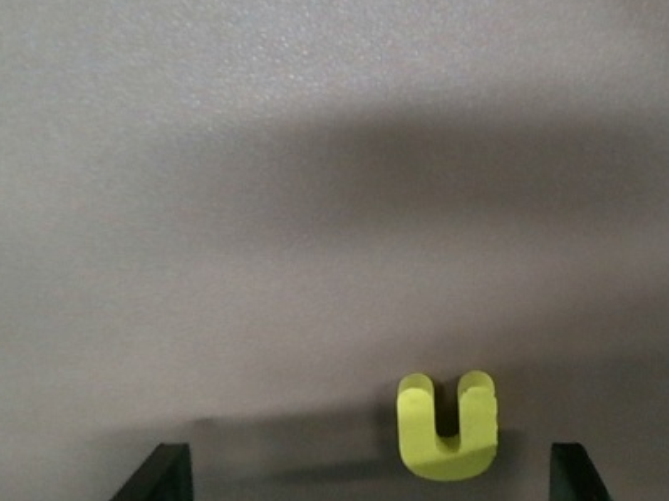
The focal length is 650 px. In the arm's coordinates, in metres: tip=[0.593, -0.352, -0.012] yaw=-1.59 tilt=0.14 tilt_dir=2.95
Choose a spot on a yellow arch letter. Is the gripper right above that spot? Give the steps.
Yellow arch letter: pixel (446, 459)
Spot straight below the gripper: (371, 460)
Gap right in the image ~ 0.019 m
Gap up in the image ~ 0.006 m
Image right, in the arm's axes = (cos(yaw), sin(yaw)) = (cos(-1.59), sin(-1.59)) = (-0.019, -1.000)
Image up, in the arm's axes = (-sin(yaw), cos(yaw)) = (1.000, -0.019)
Move = gap right * image right + gap up * image up = 0.019 * (-0.019, -1.000) + 0.006 * (1.000, -0.019) = (0.006, -0.019) m
Target = tip + move = (0.593, -0.352) + (0.006, -0.019) = (0.599, -0.371) m
Distance to move = sqrt(0.006**2 + (-0.019)**2) = 0.01992 m
Lined up (within 0.02 m)? 0.01992 < 0.02, so yes
